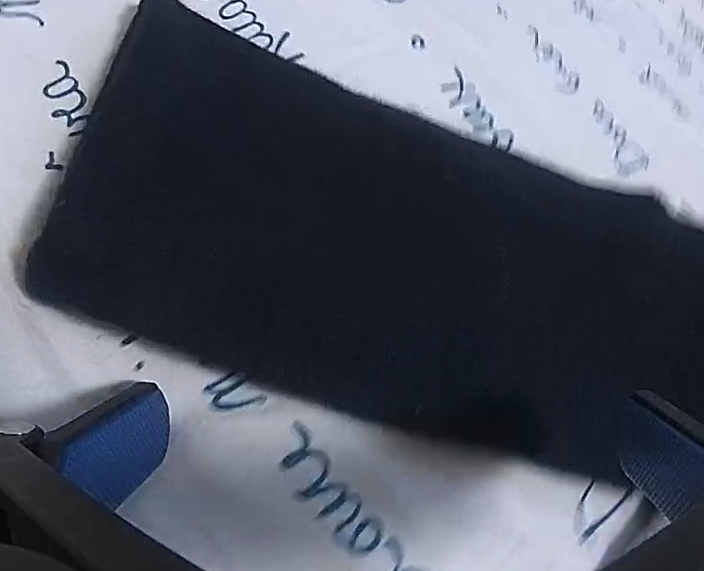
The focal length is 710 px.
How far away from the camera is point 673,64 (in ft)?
1.197

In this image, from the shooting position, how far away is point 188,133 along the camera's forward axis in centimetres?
17.5

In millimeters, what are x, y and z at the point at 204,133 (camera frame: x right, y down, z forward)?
(-38, -38, 177)

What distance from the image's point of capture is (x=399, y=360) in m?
0.178

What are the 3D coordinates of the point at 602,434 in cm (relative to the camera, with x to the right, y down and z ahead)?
(7.1, 4.4, 19.4)

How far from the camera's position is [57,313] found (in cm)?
15.2

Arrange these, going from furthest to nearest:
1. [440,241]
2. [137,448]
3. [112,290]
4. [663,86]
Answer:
[663,86]
[440,241]
[112,290]
[137,448]

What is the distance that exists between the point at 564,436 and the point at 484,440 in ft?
0.086

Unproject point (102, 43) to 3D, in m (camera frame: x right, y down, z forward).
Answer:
(-0.075, -0.070, 0.194)

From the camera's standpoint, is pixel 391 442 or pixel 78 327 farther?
pixel 391 442

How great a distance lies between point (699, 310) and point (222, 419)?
17.4 centimetres

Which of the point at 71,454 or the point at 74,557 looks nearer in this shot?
the point at 74,557

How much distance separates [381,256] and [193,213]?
0.052m

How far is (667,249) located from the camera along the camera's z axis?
0.252 metres

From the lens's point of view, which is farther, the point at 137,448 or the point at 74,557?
the point at 137,448

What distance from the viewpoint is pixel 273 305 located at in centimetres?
16.9

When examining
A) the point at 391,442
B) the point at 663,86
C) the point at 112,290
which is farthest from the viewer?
the point at 663,86

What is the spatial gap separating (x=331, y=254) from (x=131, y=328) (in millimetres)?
55

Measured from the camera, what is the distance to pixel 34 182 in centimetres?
16.4

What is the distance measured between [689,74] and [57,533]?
40.6 cm

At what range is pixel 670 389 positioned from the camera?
208 mm

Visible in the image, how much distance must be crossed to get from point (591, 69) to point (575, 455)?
198 millimetres

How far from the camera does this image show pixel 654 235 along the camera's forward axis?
10.01 inches
